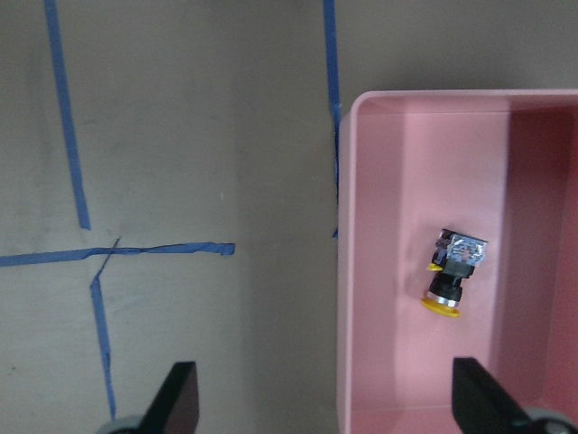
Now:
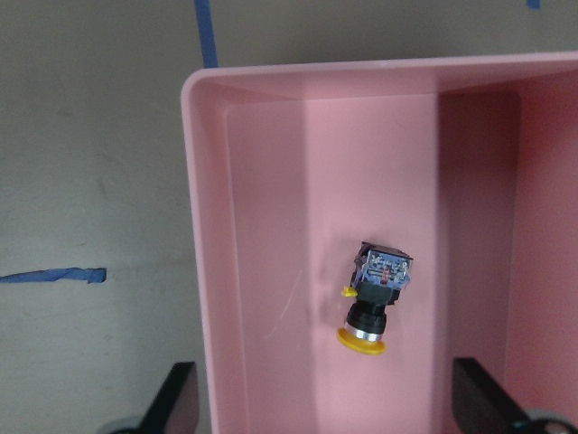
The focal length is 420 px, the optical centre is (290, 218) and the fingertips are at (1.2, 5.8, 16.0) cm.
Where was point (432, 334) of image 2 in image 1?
[493, 306]
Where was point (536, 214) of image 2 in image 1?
out of view
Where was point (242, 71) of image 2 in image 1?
[389, 94]
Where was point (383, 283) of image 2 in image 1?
[463, 260]
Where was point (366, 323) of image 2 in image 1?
[448, 292]
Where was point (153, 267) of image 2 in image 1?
[272, 243]
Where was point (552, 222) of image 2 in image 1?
out of view
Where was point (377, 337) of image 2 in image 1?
[455, 304]
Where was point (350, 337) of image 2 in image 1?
[433, 303]
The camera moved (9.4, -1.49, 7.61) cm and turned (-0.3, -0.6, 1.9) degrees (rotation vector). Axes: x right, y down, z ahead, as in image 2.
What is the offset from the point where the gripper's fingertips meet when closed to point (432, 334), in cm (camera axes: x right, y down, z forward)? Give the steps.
In image 1: (493, 306)
Lens distortion: small
Without the rotation = (493, 306) rotated by (0.3, 0.6, -1.9) degrees = (501, 297)
Shift in x = 501 − 432 = 69 px
Pixels from centre = 501 − 290 = 211 px
Depth = (focal length × move right − pixels from centre × move ahead) ÷ shift = (420 × 9.4 − 211 × 7.61) ÷ 69 = (3948 − 1605.71) ÷ 69 = 2342.29 ÷ 69 = 33.9 cm
Right of the camera = (x − centre x) × depth ÷ focal length = (432 − 290) × 33.9 ÷ 420 = 11.5 cm
Down from the camera = (y − centre y) × depth ÷ focal length = (334 − 218) × 33.9 ÷ 420 = 9.4 cm
Offset = (right, down, depth) − fingertips = (11.5, 9.4, 33.9) − (1.2, 5.8, 16.0) = (10.3, 3.6, 17.9) cm
Between the fingers? no
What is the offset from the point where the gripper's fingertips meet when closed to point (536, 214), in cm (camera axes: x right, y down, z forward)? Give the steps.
In image 1: out of view, so can't triangulate
Estimated depth ≈ 29.8 cm
Right of the camera = (x − centre x) × depth ÷ focal length = (536 − 290) × 29.8 ÷ 420 = 17.5 cm
Down from the camera = (y − centre y) × depth ÷ focal length = (214 − 218) × 29.8 ÷ 420 = -0.3 cm
Offset = (right, down, depth) − fingertips = (17.5, -0.3, 29.8) − (1.2, 5.8, 16.0) = (16.3, -6.1, 13.8) cm
Between the fingers? no
